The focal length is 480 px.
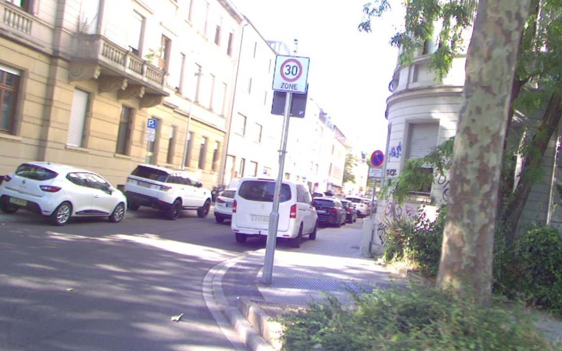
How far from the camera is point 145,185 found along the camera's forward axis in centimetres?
1730

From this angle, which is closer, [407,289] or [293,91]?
[293,91]

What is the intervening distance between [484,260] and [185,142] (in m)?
25.2

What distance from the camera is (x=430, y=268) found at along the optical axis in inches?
362

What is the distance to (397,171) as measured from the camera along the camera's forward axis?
12637 mm

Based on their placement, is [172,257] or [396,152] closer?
[172,257]

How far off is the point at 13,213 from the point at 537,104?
12292 millimetres

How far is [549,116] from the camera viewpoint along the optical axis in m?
9.32

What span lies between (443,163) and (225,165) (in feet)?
82.4

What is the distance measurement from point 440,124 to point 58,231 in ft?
31.1

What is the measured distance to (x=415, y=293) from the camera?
27.4ft

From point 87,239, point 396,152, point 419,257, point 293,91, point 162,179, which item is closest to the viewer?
point 293,91

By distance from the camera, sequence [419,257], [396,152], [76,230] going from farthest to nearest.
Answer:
[396,152] > [76,230] > [419,257]

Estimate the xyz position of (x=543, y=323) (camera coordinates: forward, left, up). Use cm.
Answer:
(711, -399, -216)

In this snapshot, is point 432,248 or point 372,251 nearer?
point 432,248

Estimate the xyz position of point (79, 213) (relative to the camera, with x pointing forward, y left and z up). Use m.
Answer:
(12.86, 5.39, -0.99)

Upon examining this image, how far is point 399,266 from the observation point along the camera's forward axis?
10397mm

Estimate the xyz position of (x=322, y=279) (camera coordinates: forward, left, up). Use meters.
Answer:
(8.90, -0.78, -1.88)

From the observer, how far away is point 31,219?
12.5 metres

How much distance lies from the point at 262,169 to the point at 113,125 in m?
24.2

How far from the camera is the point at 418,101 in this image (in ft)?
40.1

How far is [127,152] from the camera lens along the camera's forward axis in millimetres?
21228

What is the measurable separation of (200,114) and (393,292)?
912 inches
